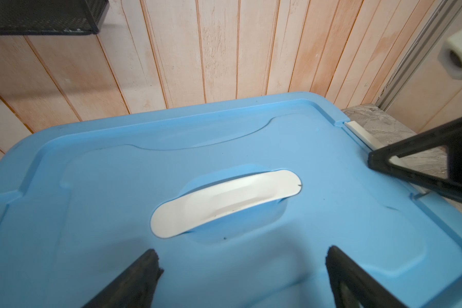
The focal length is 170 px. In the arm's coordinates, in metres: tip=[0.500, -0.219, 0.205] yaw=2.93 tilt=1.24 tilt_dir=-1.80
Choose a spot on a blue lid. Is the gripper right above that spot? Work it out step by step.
Blue lid: at (88, 176)
Where the gripper would land: (239, 265)
Gap right in the picture ≈ -0.117 m
Gap up in the picture ≈ 0.056 m
Picture right, in the arm's axes = (cos(yaw), sin(yaw)) = (cos(2.93), sin(2.93)) = (-0.978, 0.210)
Picture up, in the arm's axes = (-sin(yaw), cos(yaw)) = (-0.210, -0.978)
Move = gap right × picture right + gap up × picture up = -0.117 × (-0.978, 0.210) + 0.056 × (-0.210, -0.978) = (0.103, -0.079) m
Target = tip + move = (0.500, -0.219) + (0.103, -0.079) = (0.603, -0.298) m
Distance to move = √(0.103² + (-0.079)²) = 0.130 m
Lined up (within 0.02 m)? 0.130 ≥ 0.02, so no
